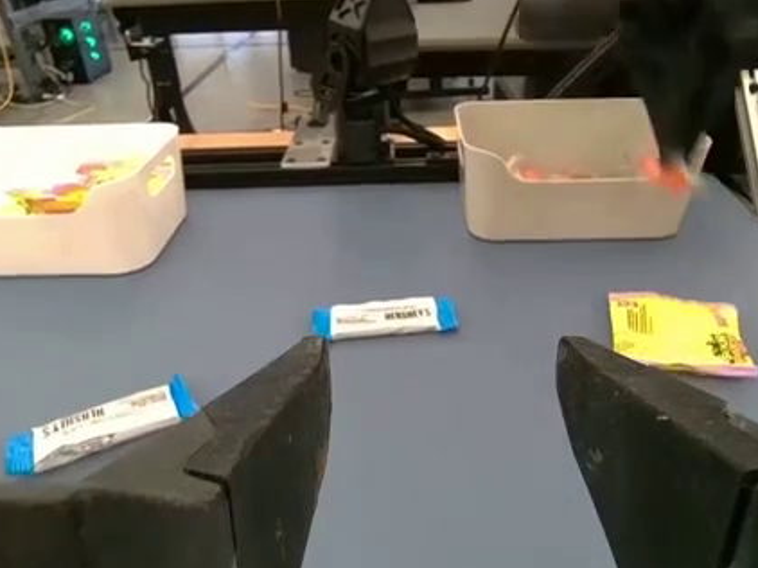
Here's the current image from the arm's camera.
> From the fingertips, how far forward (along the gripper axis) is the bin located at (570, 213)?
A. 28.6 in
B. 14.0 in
B. 14.0 in
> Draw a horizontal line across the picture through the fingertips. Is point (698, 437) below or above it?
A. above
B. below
B. below
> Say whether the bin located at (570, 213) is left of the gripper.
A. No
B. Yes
A. No
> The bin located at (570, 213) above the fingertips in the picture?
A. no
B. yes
B. yes
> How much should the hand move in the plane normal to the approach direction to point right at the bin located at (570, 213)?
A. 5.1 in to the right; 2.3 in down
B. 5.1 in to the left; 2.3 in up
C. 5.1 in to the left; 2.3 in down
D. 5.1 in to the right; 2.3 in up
A. 5.1 in to the right; 2.3 in down
